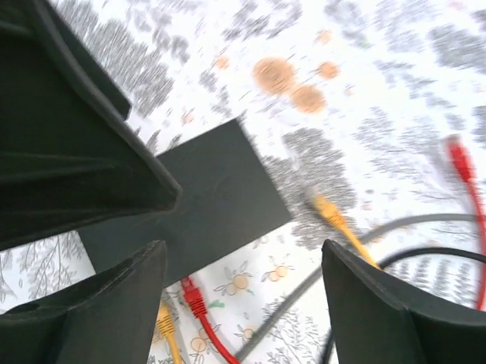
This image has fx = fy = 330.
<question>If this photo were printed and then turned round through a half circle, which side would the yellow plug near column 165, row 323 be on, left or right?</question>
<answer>right</answer>
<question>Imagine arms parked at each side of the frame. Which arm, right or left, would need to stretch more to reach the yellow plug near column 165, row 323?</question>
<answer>right</answer>
